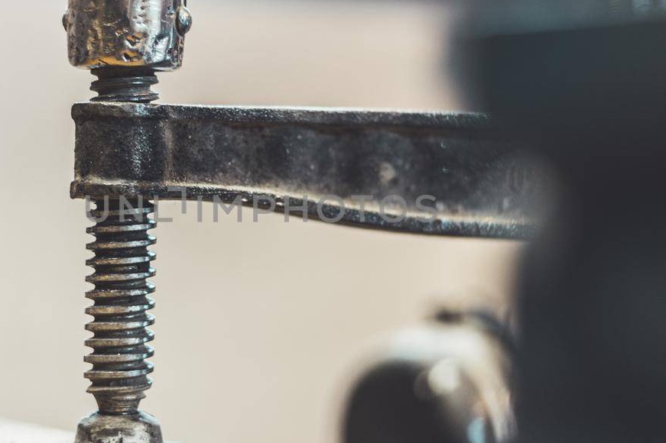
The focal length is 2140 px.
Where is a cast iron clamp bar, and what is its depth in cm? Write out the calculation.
Pixel: (314, 165)
Opposite edges: (79, 143), (534, 186)
Apparent span = sqrt((534 - 79)**2 + (186 - 143)**2) = 457 px
Physical span ~ 9.0 cm
Distance from the camera = focal length * physical span / apparent span = 2140 * 9.0 / 457 = 42.1 cm
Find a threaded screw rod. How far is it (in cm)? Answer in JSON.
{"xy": [121, 324], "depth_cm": 49.4}
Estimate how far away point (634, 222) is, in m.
0.236
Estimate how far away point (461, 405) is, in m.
0.706
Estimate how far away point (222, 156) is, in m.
0.444
